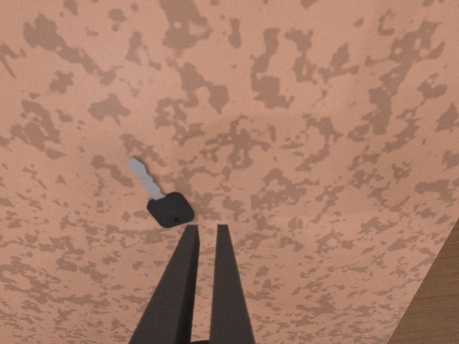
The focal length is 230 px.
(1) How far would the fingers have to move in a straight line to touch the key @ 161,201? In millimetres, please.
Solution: around 40 millimetres
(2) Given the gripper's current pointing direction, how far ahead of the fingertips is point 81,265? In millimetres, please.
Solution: around 26 millimetres
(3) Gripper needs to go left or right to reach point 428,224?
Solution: right
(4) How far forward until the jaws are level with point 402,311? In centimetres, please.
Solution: around 3.4 centimetres
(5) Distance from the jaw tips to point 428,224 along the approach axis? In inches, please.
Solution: around 1.3 inches
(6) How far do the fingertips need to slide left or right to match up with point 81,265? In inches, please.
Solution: 4.1 inches left
